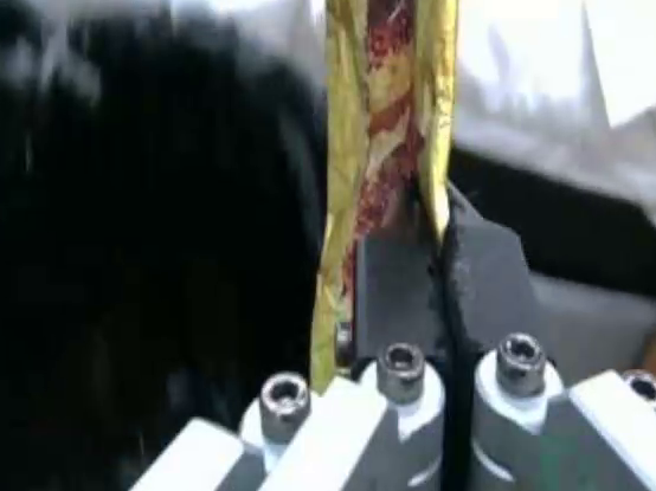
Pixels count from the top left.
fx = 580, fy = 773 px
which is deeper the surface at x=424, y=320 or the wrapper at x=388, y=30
the wrapper at x=388, y=30

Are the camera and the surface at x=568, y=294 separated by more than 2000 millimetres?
no

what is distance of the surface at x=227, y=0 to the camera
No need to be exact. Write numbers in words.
six hundred forty-six millimetres

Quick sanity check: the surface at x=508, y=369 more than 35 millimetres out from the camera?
yes

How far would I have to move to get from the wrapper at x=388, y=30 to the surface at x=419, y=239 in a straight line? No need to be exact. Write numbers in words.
thirty-five millimetres

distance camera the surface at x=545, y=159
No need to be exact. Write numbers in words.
eight hundred twenty-three millimetres

